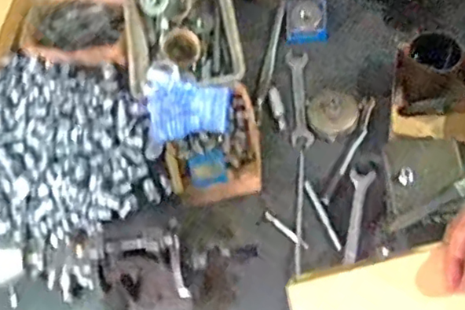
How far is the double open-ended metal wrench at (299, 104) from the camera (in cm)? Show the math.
Edge pixels: (296, 49), (303, 147)
Physical span parallel to the image plane ≈ 15.3 cm
Apparent span = √((303 − 296)² + (147 − 49)²) = 98 px
Focal length ≈ 580 px
Distance from the camera = focal length × physical span ÷ apparent span = 580 × 15.3 ÷ 98 = 90.6 cm
